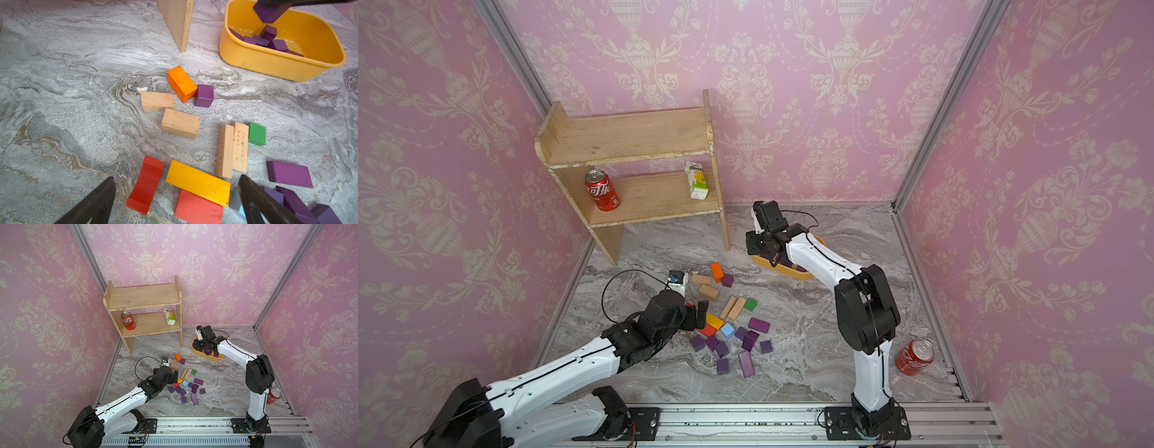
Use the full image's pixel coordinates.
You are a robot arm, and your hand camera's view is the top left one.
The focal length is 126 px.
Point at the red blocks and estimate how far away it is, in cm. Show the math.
Location: (145, 186)
Opposite edges: (136, 181), (156, 189)
Apparent size = √((156 - 136)² + (189 - 181)²) = 22 px
Physical size ≈ 2.9 cm
Distance from the camera = focal length · physical size / apparent size = 126 · 2.9 / 22 = 16.6 cm
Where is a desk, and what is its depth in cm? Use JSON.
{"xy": [58, 97], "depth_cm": 22.9}
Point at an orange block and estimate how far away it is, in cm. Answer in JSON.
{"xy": [182, 83], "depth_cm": 23.0}
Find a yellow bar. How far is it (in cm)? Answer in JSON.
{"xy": [197, 183], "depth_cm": 17.8}
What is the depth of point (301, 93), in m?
0.284
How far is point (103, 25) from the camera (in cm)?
32.0
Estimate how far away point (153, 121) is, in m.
0.226
